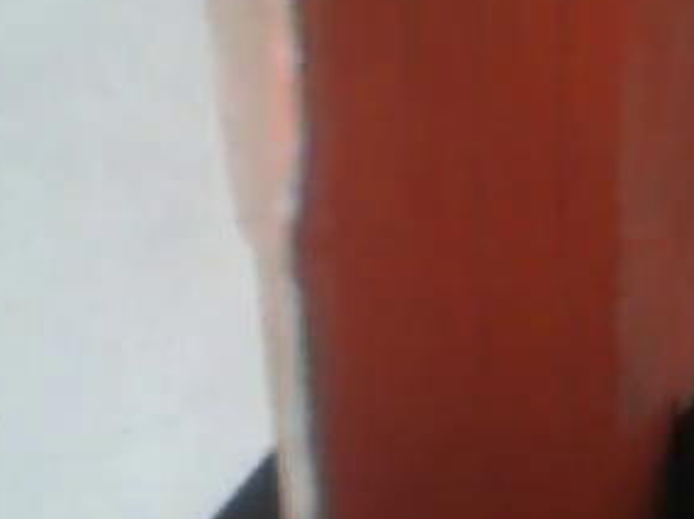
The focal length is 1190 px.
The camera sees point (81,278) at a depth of 25 centimeters.
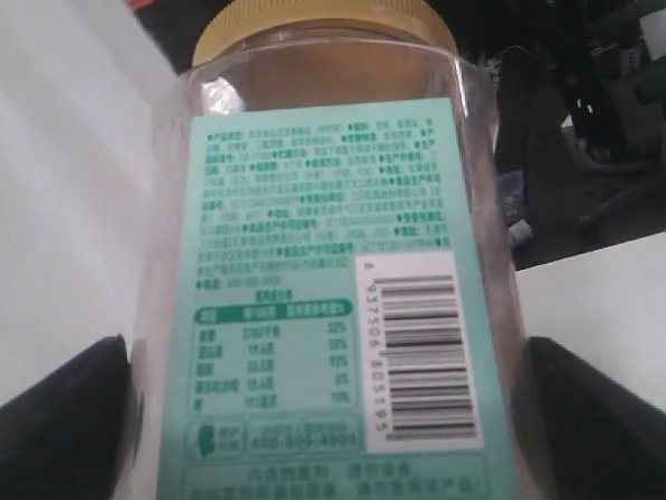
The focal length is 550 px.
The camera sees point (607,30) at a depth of 174 centimeters.
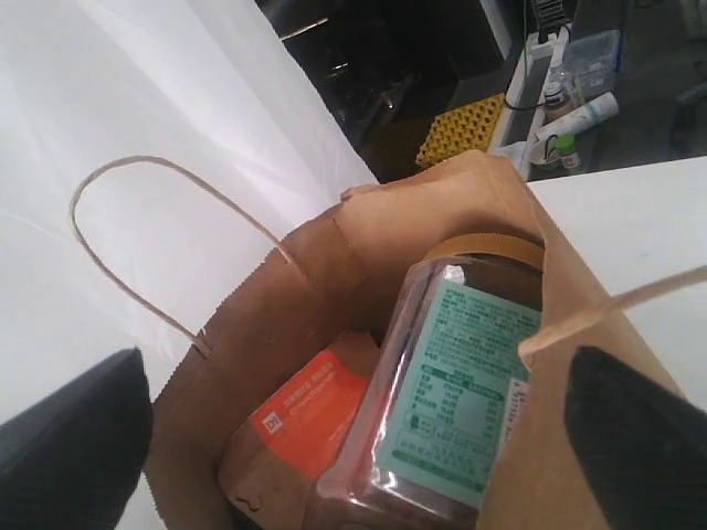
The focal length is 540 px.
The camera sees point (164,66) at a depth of 62 centimeters.
